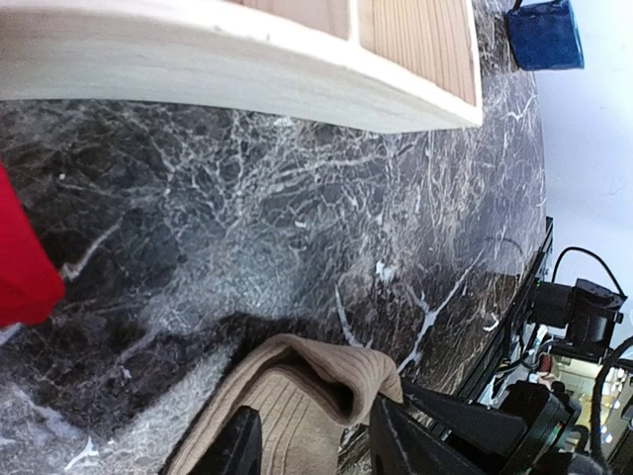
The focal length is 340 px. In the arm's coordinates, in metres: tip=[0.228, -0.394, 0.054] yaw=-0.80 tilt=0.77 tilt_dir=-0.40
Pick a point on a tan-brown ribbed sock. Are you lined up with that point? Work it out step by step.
Tan-brown ribbed sock: pixel (311, 390)
Spot straight below the gripper: (245, 368)
Gap right in the picture ≈ 0.019 m
Gap up in the picture ≈ -0.010 m
Picture right, in the arm's axes = (cos(yaw), sin(yaw)) = (cos(-0.80), sin(-0.80)) = (0.697, -0.717)
Picture up, in the arm's axes = (-sin(yaw), cos(yaw)) = (0.717, 0.697)
Move = gap right * picture right + gap up * picture up = 0.019 * (0.697, -0.717) + (-0.010) * (0.717, 0.697) = (0.006, -0.021) m
Target = tip + move = (0.228, -0.394) + (0.006, -0.021) = (0.234, -0.415) m
Length of the move = sqrt(0.006^2 + (-0.021)^2) = 0.022 m
Lined up (within 0.02 m)? 0.022 >= 0.02, so no
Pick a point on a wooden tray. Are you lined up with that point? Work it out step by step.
Wooden tray: pixel (372, 64)
Spot straight below the gripper: (245, 368)
Gap right in the picture ≈ 0.009 m
Gap up in the picture ≈ 0.093 m
Picture right, in the arm's axes = (cos(yaw), sin(yaw)) = (cos(-0.80), sin(-0.80)) = (0.697, -0.717)
Picture up, in the arm's axes = (-sin(yaw), cos(yaw)) = (0.717, 0.697)
Move = gap right * picture right + gap up * picture up = 0.009 * (0.697, -0.717) + 0.093 * (0.717, 0.697) = (0.073, 0.058) m
Target = tip + move = (0.228, -0.394) + (0.073, 0.058) = (0.301, -0.336) m
Length of the move = sqrt(0.073^2 + 0.058^2) = 0.093 m
Lined up (within 0.02 m)? 0.093 >= 0.02, so no
